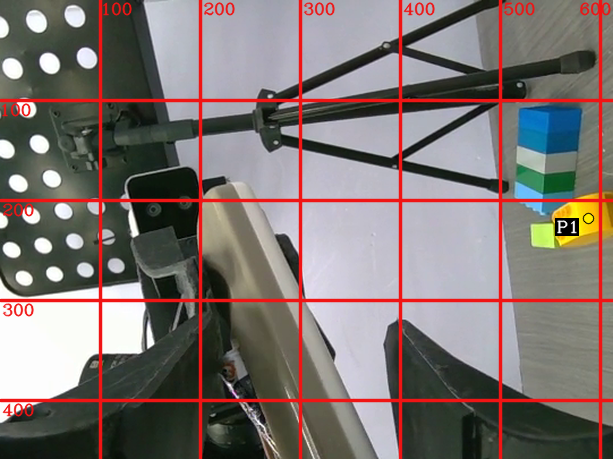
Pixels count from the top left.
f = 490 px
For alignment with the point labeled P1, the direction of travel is right.
